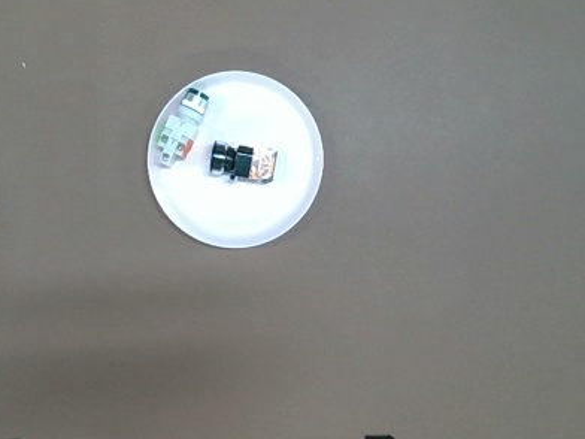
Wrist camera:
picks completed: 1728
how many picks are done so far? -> 1728 picks
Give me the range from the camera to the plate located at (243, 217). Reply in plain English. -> The plate located at (243, 217) sits about 62.3cm away.
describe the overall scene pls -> A round white plate sits on a plain grey-brown surface, seen from above. Two small parts that look like electrical switches or push buttons are on it, one mostly black and one pale with green and red bits. The rest of the surface is nearly empty, with a small dark thing poking in at the bottom edge.
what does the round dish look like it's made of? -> It looks like smooth plastic.
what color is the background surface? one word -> Brown
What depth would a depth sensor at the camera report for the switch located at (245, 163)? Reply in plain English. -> It's about 59.6cm away.
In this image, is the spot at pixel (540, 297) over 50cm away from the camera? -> yes
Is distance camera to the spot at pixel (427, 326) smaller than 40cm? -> no
